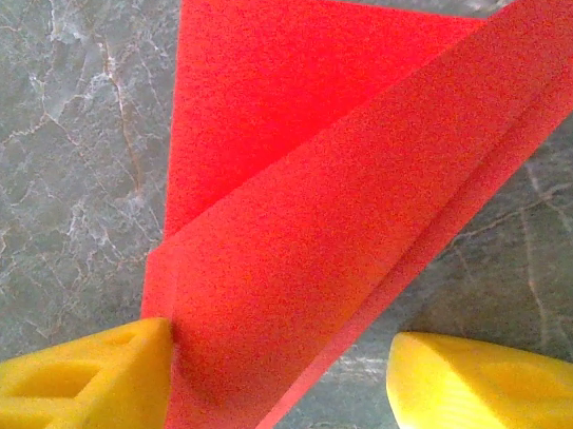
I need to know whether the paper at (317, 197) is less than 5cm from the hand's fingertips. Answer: yes
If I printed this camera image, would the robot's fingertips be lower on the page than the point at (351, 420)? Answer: no
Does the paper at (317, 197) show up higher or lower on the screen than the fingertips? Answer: higher
